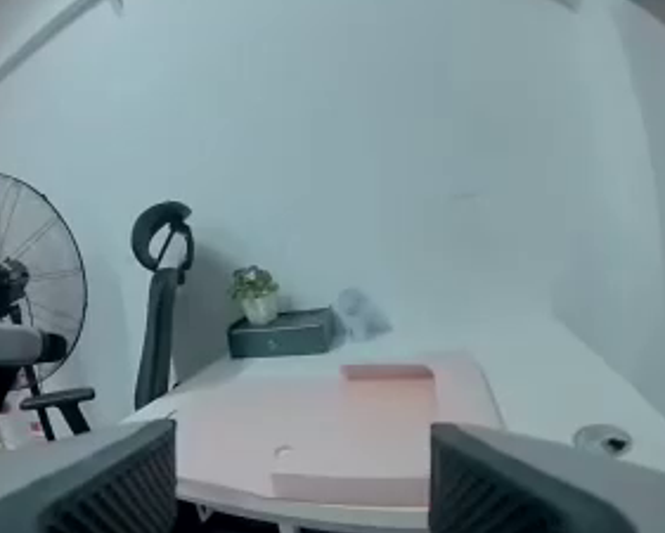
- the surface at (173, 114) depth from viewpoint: 0.98 meters
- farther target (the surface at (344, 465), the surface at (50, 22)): The surface at (50, 22)
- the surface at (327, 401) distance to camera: 0.56 meters
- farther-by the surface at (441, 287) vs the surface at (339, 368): 0.20 meters
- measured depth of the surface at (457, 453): 0.09 meters
